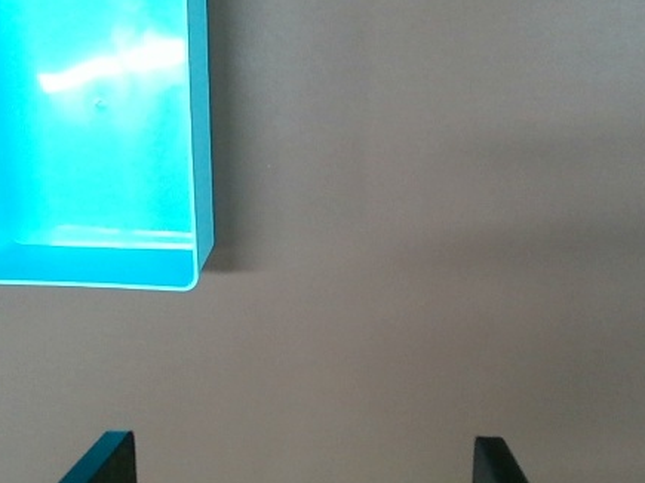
[request] Which has more distance from the camera: point <22, 436> or point <12, 33>?
[reply] point <22, 436>
[request] depth of point <622, 458>
In centimeters, please. Roughly is fine. Just the number.
[reply] 66
[request] Please tell me the depth of point <457, 298> as seen from the camera. In centimeters, please. Roughly is fine. Just the number.
[reply] 62
[request] For point <559, 135> and point <178, 421>, which is farther from the camera?
[reply] point <178, 421>
[request] How far does the camera sit from point <22, 353> (centimeters)? Roughly is fine. Just the number.
[reply] 67
